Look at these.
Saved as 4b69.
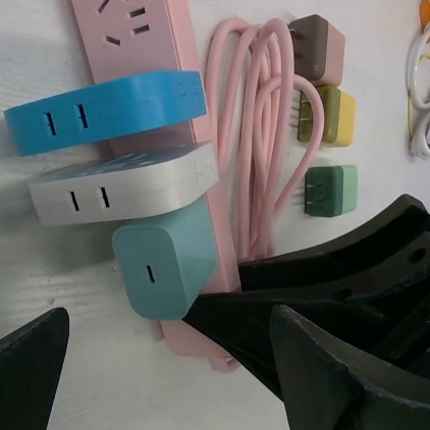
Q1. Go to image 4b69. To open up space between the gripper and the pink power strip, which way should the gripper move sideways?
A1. right

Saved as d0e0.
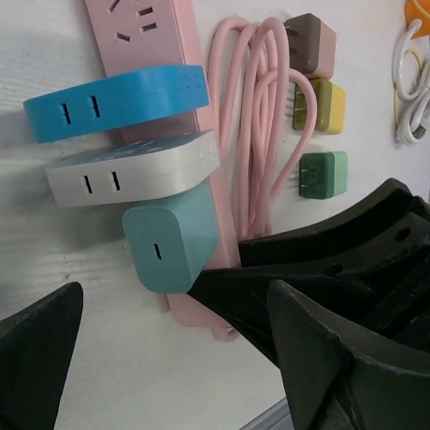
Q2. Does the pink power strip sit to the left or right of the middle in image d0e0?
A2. left

